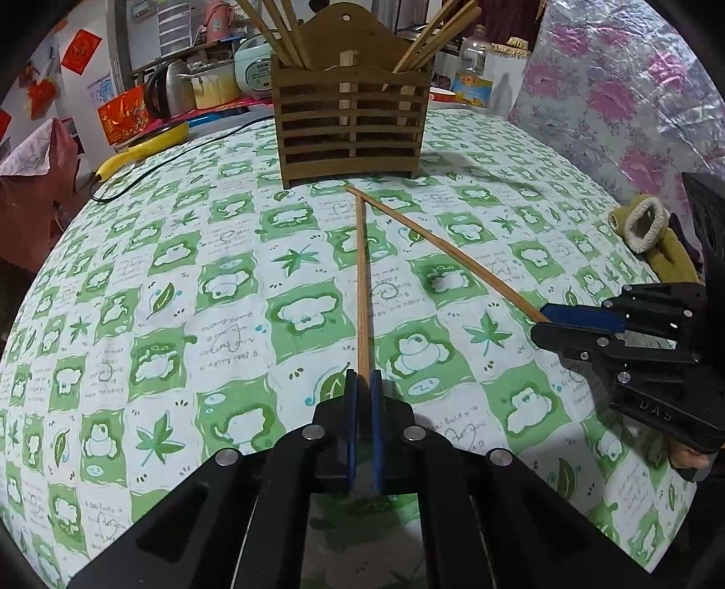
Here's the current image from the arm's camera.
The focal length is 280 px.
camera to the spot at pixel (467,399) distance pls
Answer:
0.126 metres
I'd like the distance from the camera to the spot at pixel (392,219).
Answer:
0.215 metres
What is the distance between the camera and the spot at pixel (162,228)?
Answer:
0.203 metres
